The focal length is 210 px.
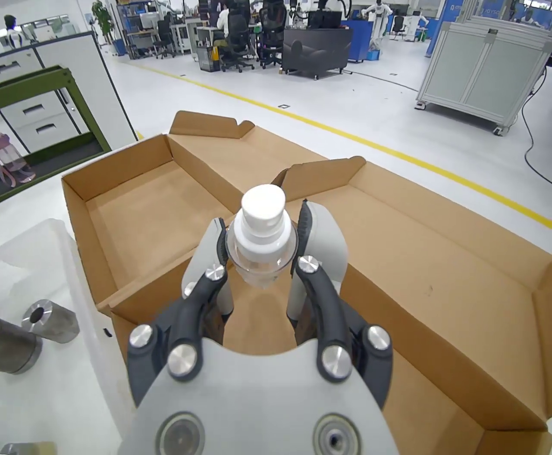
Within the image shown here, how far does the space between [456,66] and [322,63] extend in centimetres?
185.1

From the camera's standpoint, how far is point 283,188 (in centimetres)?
27.6

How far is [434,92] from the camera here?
213.5cm

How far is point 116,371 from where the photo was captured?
0.15 m

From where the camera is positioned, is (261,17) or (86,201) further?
(261,17)

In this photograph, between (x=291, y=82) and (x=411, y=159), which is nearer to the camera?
(x=411, y=159)

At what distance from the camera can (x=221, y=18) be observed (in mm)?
3419

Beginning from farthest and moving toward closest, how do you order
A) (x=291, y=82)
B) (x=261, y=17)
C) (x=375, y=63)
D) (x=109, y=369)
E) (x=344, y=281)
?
(x=375, y=63) → (x=261, y=17) → (x=291, y=82) → (x=344, y=281) → (x=109, y=369)

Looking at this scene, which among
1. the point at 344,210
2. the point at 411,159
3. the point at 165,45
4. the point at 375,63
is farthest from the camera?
the point at 165,45

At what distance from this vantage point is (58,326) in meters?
0.22

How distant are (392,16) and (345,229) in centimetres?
836.1

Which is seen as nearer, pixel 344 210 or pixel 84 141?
pixel 344 210

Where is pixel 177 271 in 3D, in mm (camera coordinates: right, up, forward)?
(-102, -58, 235)

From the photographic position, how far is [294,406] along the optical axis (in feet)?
0.16

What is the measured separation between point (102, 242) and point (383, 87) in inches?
152.41

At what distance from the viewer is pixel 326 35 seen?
2.88 meters

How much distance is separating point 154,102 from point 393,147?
115.76 inches

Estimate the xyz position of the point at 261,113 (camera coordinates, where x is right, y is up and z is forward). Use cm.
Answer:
(-6.2, 120.0, 227.5)

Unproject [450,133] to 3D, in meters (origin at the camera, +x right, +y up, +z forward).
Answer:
(1.815, 0.854, 1.879)

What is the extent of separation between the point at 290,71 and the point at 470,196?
3525mm

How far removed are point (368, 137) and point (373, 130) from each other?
0.17 meters

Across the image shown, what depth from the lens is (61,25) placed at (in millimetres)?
3799

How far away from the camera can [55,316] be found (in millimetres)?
221
